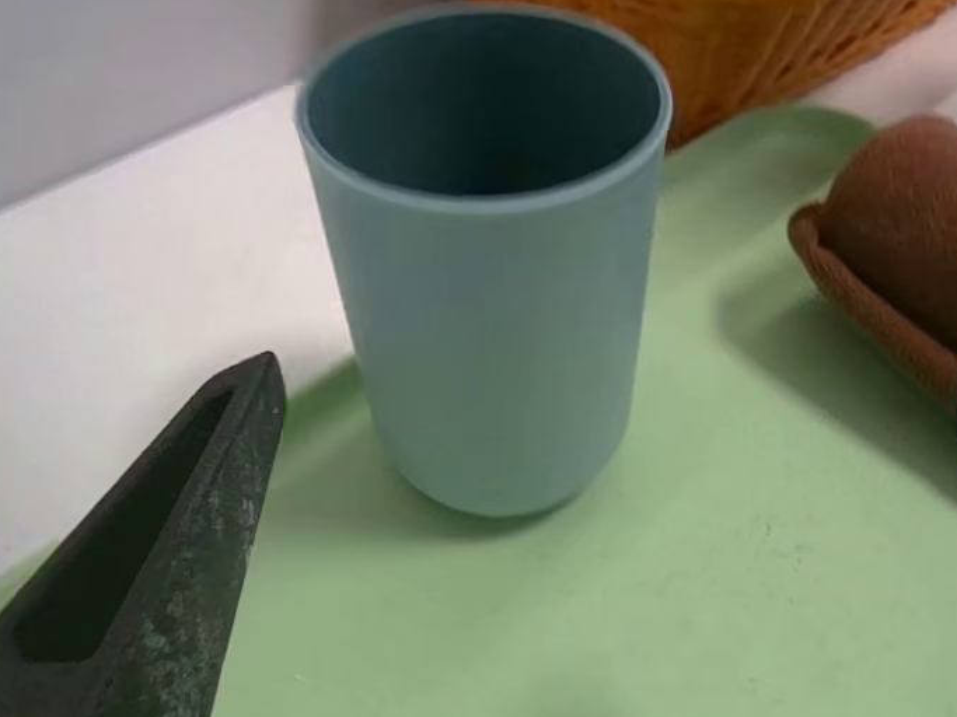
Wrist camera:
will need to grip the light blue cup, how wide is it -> 6.4 centimetres
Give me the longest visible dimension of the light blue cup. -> 11.3 centimetres
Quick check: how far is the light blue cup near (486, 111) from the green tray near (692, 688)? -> 14.0 centimetres
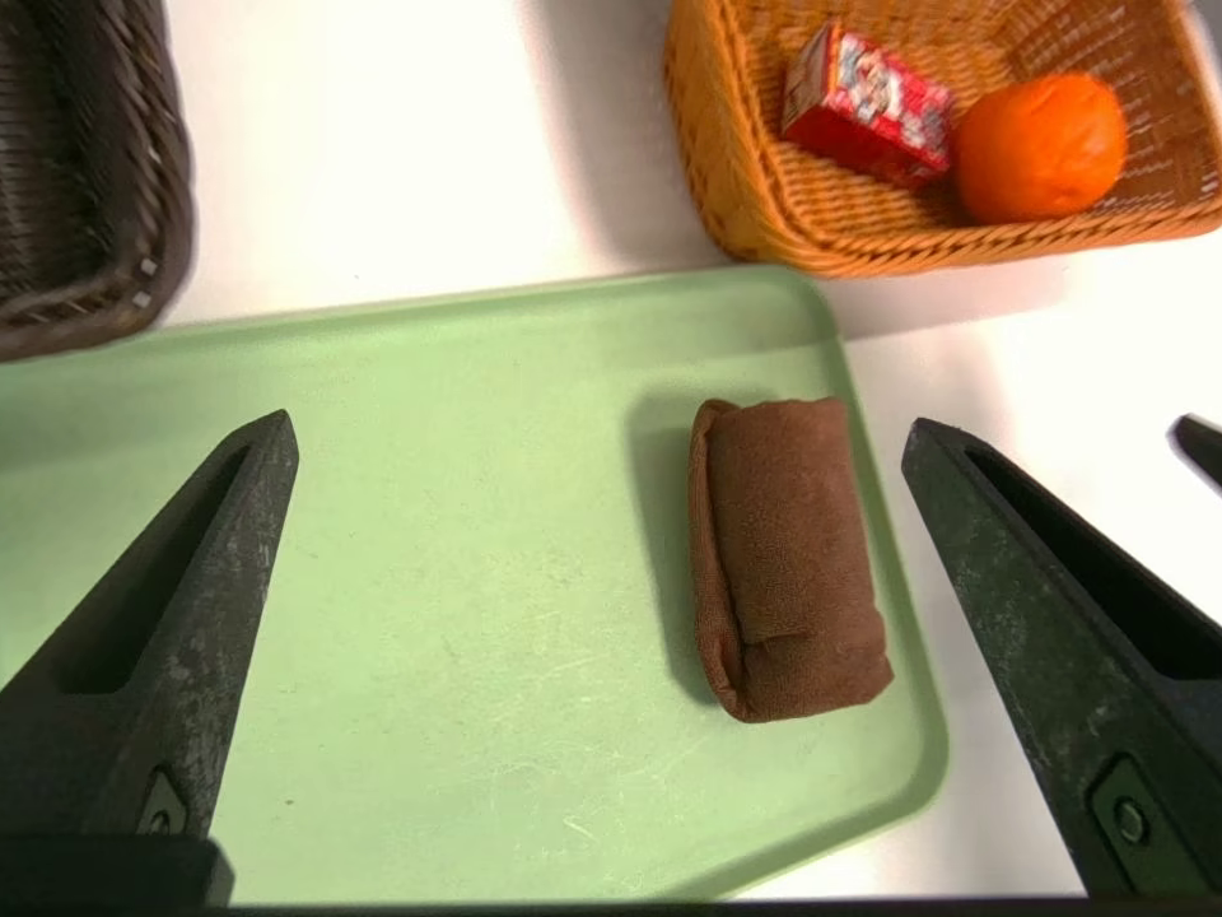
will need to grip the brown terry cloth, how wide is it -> 7.1 centimetres
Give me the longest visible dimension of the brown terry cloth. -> 12.4 centimetres
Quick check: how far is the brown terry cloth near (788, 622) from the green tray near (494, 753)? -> 12.8 centimetres
